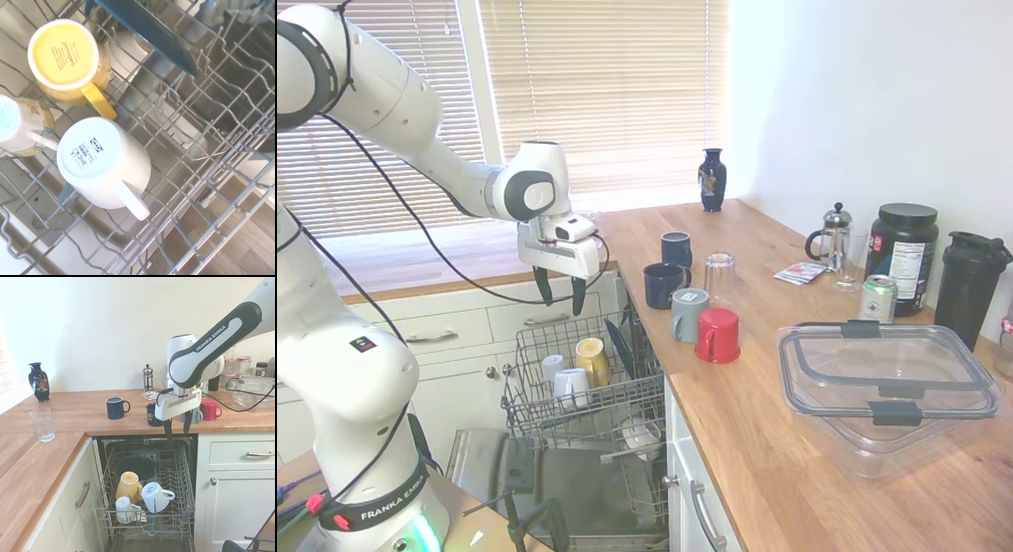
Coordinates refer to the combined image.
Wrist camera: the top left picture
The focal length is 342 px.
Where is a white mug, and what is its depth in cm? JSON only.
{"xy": [103, 164], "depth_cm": 37.7}
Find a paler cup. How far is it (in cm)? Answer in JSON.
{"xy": [9, 124], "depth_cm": 41.6}
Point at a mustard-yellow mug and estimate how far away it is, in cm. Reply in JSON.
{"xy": [64, 57], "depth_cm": 40.2}
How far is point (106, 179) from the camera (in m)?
0.375
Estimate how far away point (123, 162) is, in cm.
37.9
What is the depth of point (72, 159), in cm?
39.1
